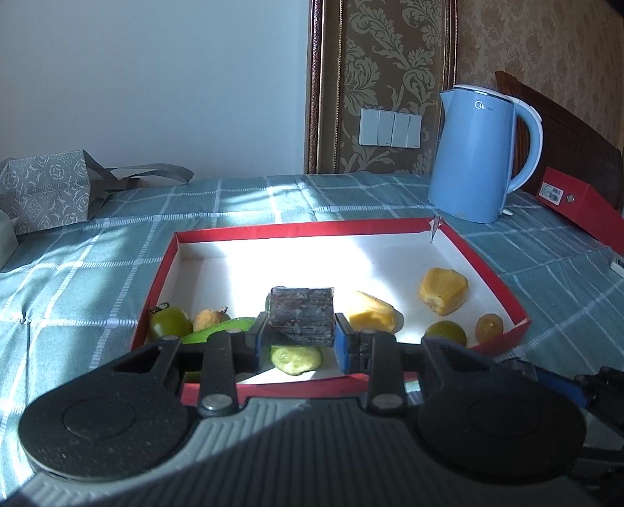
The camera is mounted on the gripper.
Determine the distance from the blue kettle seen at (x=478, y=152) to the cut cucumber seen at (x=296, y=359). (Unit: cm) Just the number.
43.8
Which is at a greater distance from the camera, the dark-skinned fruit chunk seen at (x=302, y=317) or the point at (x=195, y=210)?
point at (x=195, y=210)
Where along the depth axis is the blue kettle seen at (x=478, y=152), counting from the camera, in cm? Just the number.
40.3
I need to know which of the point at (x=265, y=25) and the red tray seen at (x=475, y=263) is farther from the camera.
point at (x=265, y=25)
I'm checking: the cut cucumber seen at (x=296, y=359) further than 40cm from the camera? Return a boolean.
false
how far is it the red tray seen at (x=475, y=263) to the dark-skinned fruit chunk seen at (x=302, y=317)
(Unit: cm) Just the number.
23.0
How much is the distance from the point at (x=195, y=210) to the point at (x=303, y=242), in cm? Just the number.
20.4
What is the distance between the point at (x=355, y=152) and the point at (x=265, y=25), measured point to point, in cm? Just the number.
37.7
